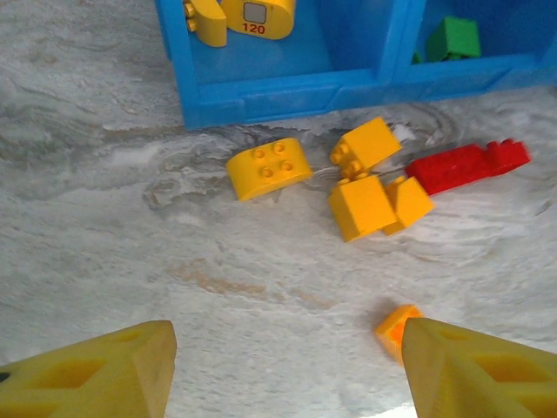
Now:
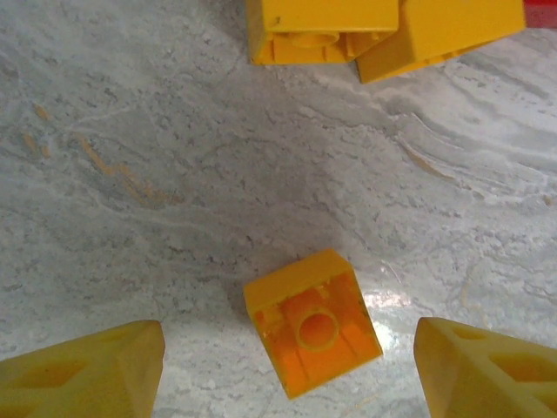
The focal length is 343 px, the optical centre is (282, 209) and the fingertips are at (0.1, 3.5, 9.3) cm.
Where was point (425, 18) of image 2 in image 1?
[403, 214]
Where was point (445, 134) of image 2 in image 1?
[427, 244]
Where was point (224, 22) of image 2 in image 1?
[331, 231]
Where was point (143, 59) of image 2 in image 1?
[308, 253]
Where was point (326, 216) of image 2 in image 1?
[394, 292]
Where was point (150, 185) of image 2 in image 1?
[324, 300]
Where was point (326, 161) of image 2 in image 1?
[385, 269]
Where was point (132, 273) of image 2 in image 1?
[327, 340]
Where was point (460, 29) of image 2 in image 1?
[415, 213]
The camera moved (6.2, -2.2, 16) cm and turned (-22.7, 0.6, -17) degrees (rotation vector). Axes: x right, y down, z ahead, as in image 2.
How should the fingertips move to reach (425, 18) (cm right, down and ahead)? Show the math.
Same point in image 1: (403, 214)
Lens distortion: small
With the camera's turn undone = (403, 214) rotated by (22.7, -0.6, 17) degrees = (419, 112)
Shift in y = 112 − 18 = 94 px
Pixels from centre = 112 − 209 = -97 px
Depth = (focal length × move down − pixels from centre × move ahead) ÷ shift = (343 × (-2.2) − (-97) × 16) ÷ 94 = (-754.6 − (-1552)) ÷ 94 = 797.4 ÷ 94 = 8.5 cm
Right of the camera = (x − centre x) × depth ÷ focal length = (425 − 282) × 8.5 ÷ 343 = 3.5 cm
Down from the camera = (y − centre y) × depth ÷ focal length = (18 − 209) × 8.5 ÷ 343 = -4.7 cm
Offset = (right, down, depth) − fingertips = (3.5, -4.7, 8.5) − (0.1, 3.5, 9.3) = (3.4, -8.2, -0.8) cm
If I closed now, would that point be between the fingertips? no
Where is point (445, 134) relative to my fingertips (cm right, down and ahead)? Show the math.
Same point in image 1: (427, 244)
Lens distortion: small
With the camera's turn undone = (427, 244) rotated by (22.7, -0.6, 17) degrees = (428, 149)
Shift in x = 428 − 445 = -17 px
Pixels from centre = 428 − 282 = 146 px
Depth = (focal length × move right − pixels from centre × move ahead) ÷ shift = (343 × 6.2 − 146 × 16) ÷ (-17) = (2126.6 − 2336) ÷ (-17) = -209.4 ÷ (-17) = 12.3 cm
Right of the camera = (x − centre x) × depth ÷ focal length = (445 − 282) × 12.3 ÷ 343 = 5.8 cm
Down from the camera = (y − centre y) × depth ÷ focal length = (134 − 209) × 12.3 ÷ 343 = -2.7 cm
Offset = (right, down, depth) − fingertips = (5.8, -2.7, 12.3) − (0.1, 3.5, 9.3) = (5.7, -6.2, 3.0) cm
If I closed now, would that point be between the fingertips? no
